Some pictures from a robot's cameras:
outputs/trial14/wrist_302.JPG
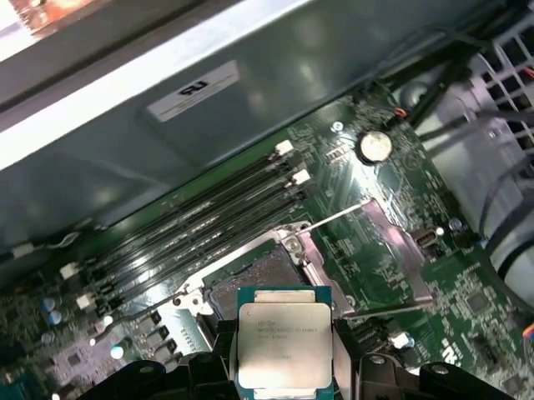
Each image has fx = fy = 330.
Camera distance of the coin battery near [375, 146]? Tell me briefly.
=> Roughly 21.1cm.
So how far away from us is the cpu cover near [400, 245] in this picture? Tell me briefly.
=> Estimated at 21.5cm.
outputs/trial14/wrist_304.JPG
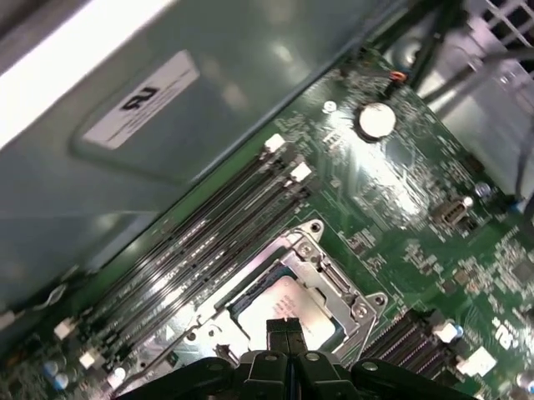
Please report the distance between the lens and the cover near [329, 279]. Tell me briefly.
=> 18.3cm from the camera.
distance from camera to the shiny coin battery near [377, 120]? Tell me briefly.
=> It's 18.5cm away.
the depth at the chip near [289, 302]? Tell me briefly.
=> Close to 18.1cm.
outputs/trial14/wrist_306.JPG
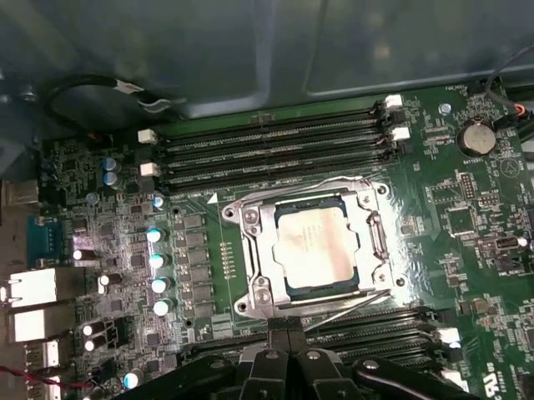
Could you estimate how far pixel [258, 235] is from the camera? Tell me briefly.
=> It's roughly 19.3cm from the lens.
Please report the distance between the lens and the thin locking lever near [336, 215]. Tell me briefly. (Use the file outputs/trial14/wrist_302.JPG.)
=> I'd say 21.5cm.
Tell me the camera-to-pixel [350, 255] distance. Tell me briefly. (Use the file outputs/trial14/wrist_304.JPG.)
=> Roughly 18.9cm.
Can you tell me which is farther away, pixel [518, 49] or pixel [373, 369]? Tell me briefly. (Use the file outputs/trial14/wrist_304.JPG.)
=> That would be pixel [518, 49].
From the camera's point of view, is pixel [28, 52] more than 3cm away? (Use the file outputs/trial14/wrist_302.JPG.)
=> Yes.
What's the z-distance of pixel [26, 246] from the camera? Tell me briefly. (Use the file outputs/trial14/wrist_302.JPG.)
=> I'd say 16.7cm.
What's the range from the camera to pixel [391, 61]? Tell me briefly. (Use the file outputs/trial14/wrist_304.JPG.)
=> Maybe 20.8cm.
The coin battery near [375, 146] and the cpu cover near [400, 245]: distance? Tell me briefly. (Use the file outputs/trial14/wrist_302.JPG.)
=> The distance is about 6.7cm.
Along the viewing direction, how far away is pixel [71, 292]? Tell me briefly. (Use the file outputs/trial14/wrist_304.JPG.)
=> 18.5cm.
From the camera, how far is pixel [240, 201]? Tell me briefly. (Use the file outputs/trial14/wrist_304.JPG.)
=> About 18.7cm.
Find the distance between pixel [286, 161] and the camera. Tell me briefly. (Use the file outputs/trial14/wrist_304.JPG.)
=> I'd say 17.2cm.
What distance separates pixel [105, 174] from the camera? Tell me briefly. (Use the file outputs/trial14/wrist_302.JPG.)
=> Depth: 13.2cm.
